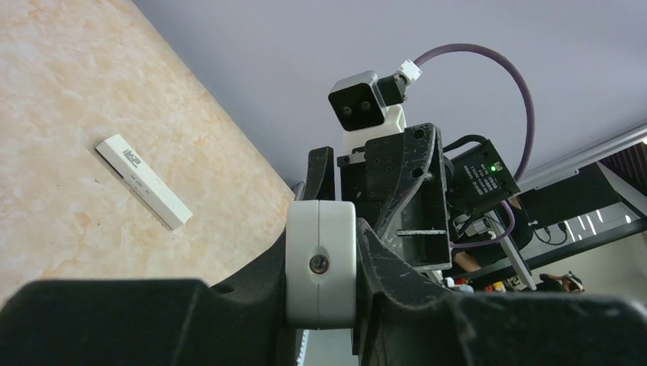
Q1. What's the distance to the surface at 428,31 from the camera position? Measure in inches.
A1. 27.1

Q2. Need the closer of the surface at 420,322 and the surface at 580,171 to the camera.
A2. surface at 420,322

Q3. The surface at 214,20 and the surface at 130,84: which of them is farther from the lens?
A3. surface at 214,20

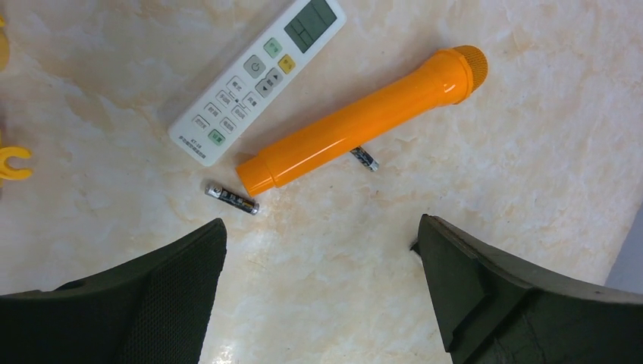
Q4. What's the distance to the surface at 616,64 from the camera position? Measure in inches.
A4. 18.3

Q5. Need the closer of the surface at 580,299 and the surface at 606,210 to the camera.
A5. surface at 580,299

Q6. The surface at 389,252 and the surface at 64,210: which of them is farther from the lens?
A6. surface at 389,252

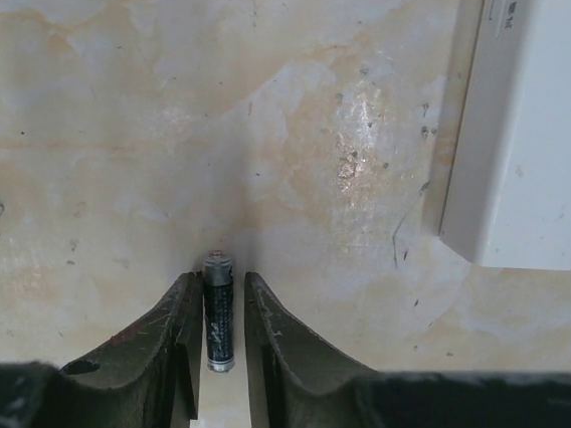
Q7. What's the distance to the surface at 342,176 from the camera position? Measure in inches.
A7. 5.6

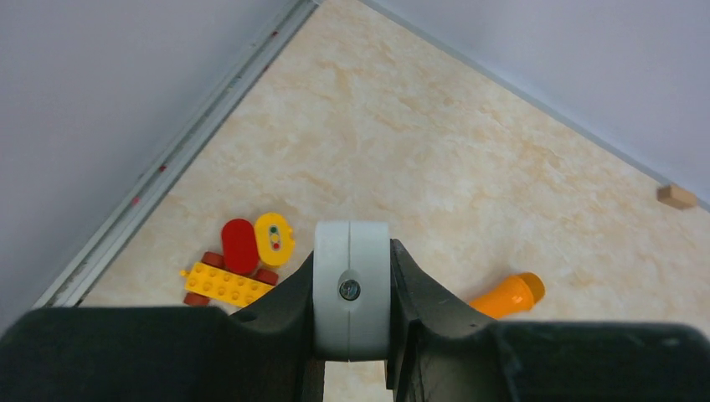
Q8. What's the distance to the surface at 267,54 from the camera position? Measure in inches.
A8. 21.6

